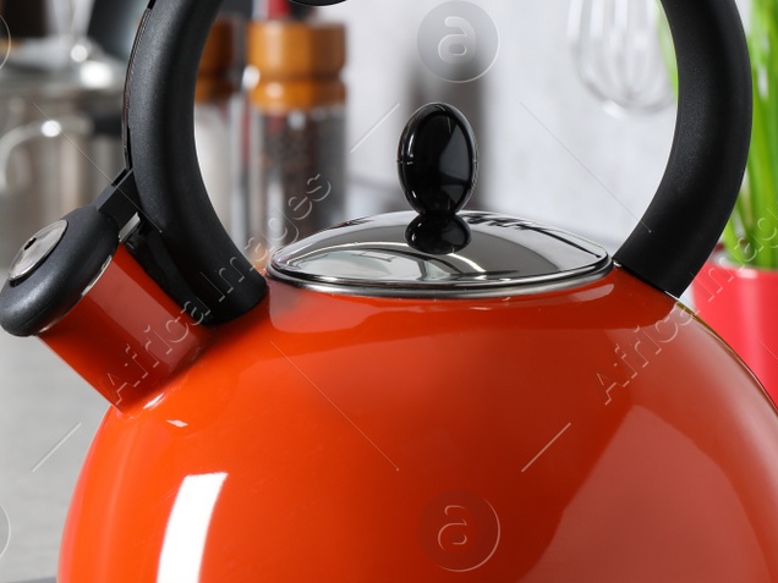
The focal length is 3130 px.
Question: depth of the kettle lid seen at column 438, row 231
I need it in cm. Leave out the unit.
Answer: 89

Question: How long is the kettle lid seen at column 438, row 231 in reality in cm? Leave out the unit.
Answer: 10

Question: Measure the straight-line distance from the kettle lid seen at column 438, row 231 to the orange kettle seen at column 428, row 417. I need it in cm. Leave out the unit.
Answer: 7

